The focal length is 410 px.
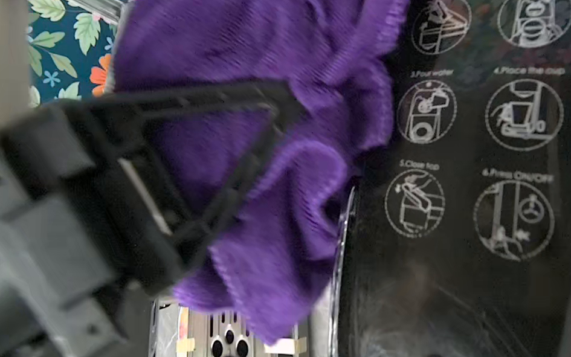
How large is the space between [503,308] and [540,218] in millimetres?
27

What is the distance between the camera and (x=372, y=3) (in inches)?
5.95

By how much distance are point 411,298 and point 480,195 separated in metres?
0.039

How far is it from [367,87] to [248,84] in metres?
0.047

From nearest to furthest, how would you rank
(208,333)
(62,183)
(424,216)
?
(62,183) → (424,216) → (208,333)

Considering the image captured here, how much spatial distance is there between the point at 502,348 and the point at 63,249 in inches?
4.81

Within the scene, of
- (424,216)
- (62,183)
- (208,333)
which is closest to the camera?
(62,183)

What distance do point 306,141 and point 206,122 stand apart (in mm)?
36

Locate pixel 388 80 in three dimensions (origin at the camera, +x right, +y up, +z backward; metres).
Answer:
(0.042, 0.037, -0.157)

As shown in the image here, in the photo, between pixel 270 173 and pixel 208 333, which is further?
pixel 208 333

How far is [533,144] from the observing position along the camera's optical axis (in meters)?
0.122

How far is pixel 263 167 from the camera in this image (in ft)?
0.489

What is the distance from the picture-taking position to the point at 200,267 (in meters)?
0.150

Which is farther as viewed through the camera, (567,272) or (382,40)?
(382,40)

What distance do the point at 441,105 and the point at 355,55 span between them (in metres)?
0.037

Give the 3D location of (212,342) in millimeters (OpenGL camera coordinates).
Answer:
(-76, -165, -465)

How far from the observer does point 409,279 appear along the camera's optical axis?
13.7 cm

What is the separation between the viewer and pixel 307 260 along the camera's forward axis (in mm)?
172

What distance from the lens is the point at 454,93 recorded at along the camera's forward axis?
5.56 inches

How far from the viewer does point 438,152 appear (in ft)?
0.461

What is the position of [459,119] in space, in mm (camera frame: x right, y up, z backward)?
(62, 20, -138)

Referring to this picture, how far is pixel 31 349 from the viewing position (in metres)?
0.137

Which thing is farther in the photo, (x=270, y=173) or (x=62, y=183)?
(x=270, y=173)
